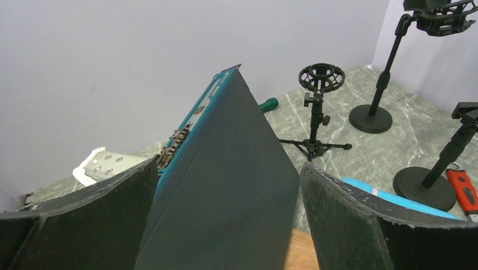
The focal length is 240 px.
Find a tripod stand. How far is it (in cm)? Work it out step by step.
Position in the image: (321, 75)
Edges: (308, 66), (316, 156)
Size in pixels = √((316 − 308)² + (156 − 66)²) = 90 px
Physical size ≈ 20.7 cm
Depth = focal length × physical size / size in pixels = 240 × 20.7 / 90 = 55.2 cm
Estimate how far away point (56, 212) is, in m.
0.068
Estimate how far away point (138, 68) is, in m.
0.573
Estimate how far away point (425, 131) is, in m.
0.628
